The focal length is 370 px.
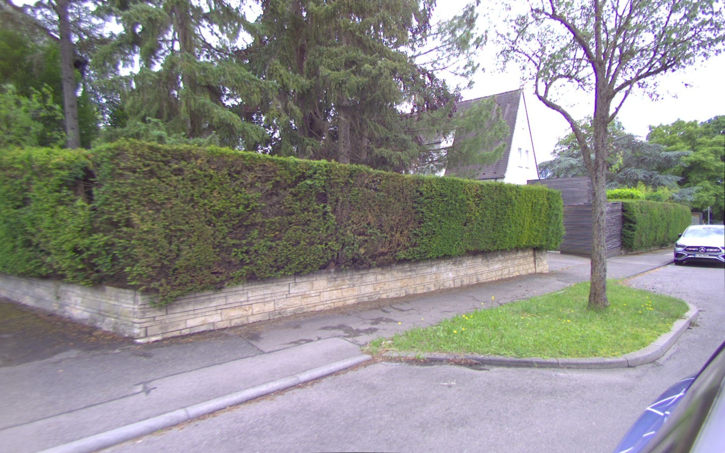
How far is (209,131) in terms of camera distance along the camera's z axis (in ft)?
21.4

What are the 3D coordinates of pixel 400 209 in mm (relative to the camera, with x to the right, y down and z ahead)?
(794, -217, 6872)

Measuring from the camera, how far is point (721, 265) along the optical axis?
551 inches

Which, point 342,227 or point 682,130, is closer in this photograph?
point 342,227

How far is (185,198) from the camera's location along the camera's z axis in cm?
444

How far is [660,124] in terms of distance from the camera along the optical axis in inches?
2389

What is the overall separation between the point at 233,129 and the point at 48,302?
372 cm

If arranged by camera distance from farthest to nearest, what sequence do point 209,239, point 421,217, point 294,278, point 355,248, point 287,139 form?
point 287,139 > point 421,217 > point 355,248 > point 294,278 > point 209,239

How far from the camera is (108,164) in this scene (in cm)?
417

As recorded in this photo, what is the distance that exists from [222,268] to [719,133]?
73.8 meters

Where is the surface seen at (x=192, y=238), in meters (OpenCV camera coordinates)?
(-1.98, 0.19, 4.50)

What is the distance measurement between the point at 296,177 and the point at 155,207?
2004 mm

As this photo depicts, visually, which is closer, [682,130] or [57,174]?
[57,174]

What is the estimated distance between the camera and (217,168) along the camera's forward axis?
15.4 feet

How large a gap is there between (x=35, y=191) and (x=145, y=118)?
7.74 feet

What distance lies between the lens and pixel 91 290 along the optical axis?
4.87m

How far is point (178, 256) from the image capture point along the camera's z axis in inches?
179

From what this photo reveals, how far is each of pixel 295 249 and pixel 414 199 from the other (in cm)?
265

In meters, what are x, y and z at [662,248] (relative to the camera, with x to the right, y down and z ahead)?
(17.52, 1.43, 21.55)

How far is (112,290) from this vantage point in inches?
184

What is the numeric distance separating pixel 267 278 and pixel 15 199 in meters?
3.51

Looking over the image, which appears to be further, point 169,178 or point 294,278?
point 294,278

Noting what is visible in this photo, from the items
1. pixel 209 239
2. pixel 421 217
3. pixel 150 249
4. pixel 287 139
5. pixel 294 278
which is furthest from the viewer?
pixel 287 139
